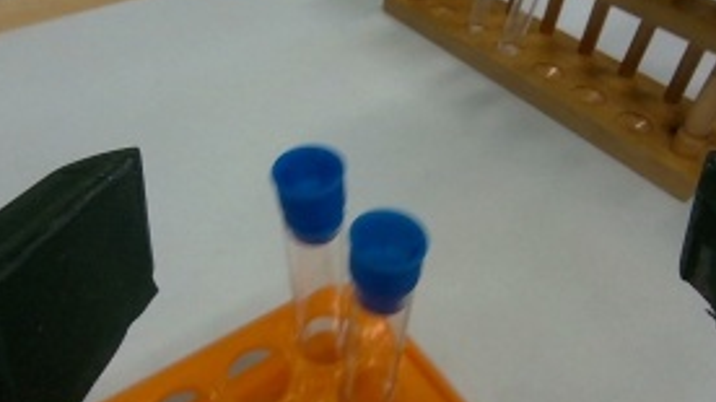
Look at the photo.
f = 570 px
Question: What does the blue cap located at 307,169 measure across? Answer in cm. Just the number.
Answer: 1.4

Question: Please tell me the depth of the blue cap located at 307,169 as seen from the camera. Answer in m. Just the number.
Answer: 0.126

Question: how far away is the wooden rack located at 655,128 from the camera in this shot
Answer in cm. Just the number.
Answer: 30.9

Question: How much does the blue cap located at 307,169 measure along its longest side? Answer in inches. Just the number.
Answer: 0.9

